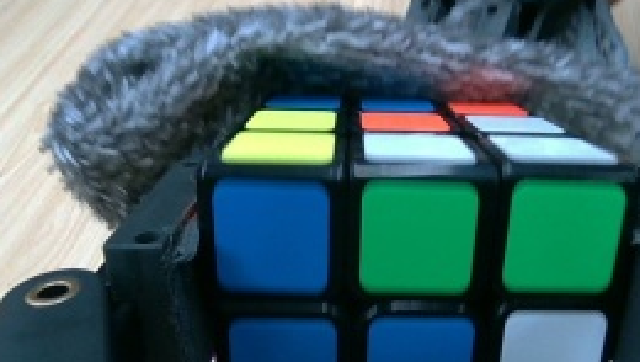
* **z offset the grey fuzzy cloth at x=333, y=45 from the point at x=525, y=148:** 3.6 centimeters
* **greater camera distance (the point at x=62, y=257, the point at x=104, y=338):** the point at x=62, y=257
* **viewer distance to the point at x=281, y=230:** 7.2 centimeters
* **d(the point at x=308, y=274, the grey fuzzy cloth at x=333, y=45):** 5.5 centimeters
